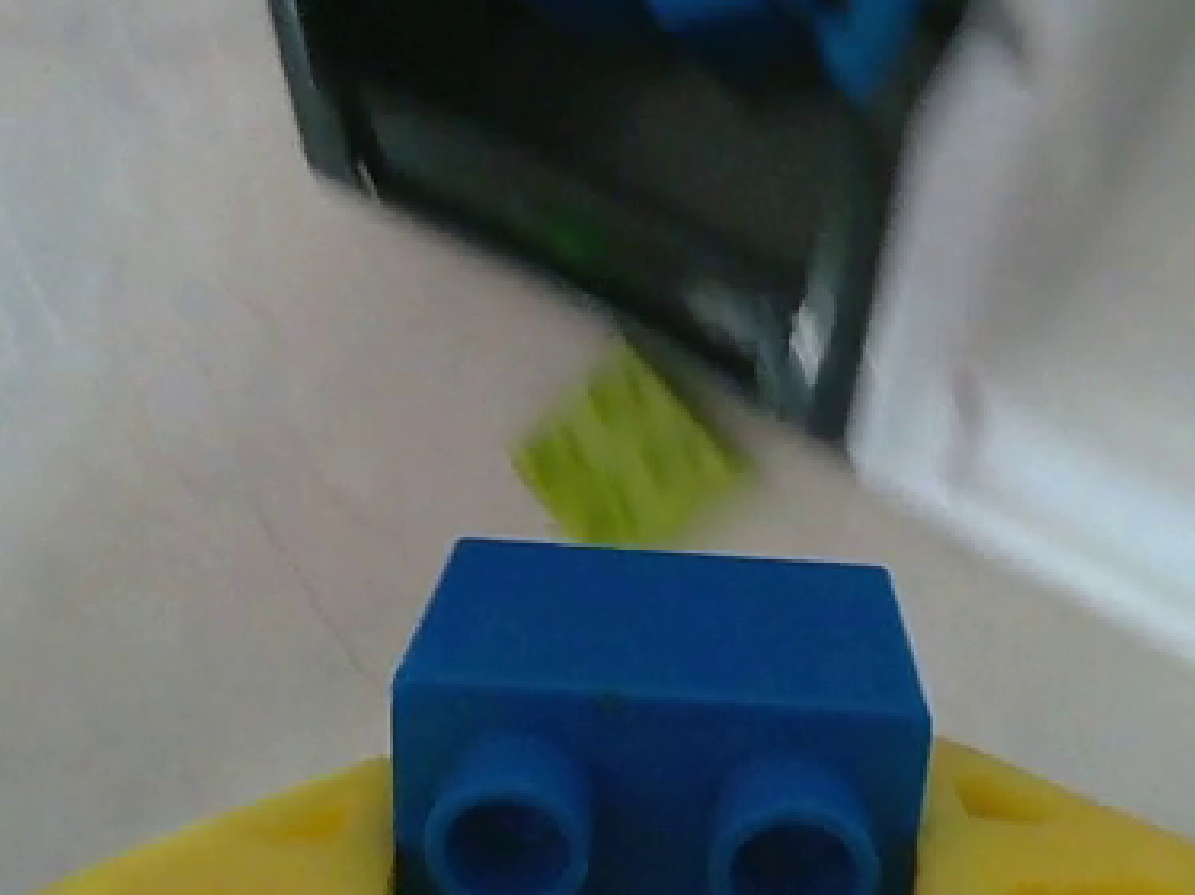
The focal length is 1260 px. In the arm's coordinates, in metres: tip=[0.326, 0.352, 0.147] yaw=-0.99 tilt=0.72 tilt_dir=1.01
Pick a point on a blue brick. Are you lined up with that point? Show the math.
Blue brick: at (663, 752)
Spot straight below the gripper: (644, 823)
Error right in the picture: about 0.007 m
Error up in the picture: about 0.007 m
Picture right, in the arm's axes = (cos(yaw), sin(yaw)) = (cos(-0.99), sin(-0.99)) = (0.549, -0.836)
Picture up, in the arm's axes = (-sin(yaw), cos(yaw)) = (0.836, 0.549)
Move = error right * picture right + error up * picture up = 0.007 * (0.549, -0.836) + 0.007 * (0.836, 0.549) = (0.010, -0.002) m
New position = tip + move = (0.326, 0.352) + (0.010, -0.002) = (0.336, 0.350) m
Distance to move = sqrt(0.010^2 + (-0.002)^2) = 0.010 m
Lined up (within 0.02 m)? 0.010 < 0.02, so yes
